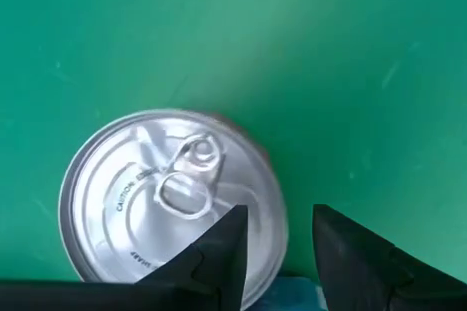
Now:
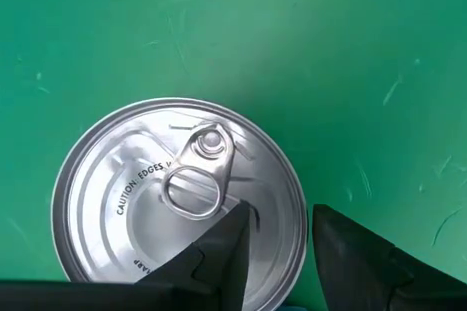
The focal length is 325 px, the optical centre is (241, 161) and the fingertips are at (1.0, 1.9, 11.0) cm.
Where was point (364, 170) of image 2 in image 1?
[364, 151]
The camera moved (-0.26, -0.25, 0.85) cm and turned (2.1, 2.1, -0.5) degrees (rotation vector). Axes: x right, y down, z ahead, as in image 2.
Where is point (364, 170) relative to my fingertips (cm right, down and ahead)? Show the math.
Same point in image 1: (364, 151)
Lens distortion: small
Without the rotation = (364, 151) rotated by (-2.1, -2.1, 0.5) degrees = (351, 164)
Parallax in x = 351 − 364 = -13 px
Pixels from centre = 351 − 241 = 110 px
Depth = (focal length × move right − pixels from centre × move ahead) / parallax = (325 × (-0.26) − 110 × 0.85) / (-13) = (-84.5 − 93.5) / (-13) = -178 / (-13) = 13.7 cm
Right of the camera = (x − centre x) × depth / focal length = (364 − 241) × 13.7 / 325 = 5.2 cm
Down from the camera = (y − centre y) × depth / focal length = (170 − 161) × 13.7 / 325 = 0.4 cm
Offset = (right, down, depth) − fingertips = (5.2, 0.4, 13.7) − (1.0, 1.9, 11.0) = (4.2, -1.5, 2.7) cm
Between the fingers? no
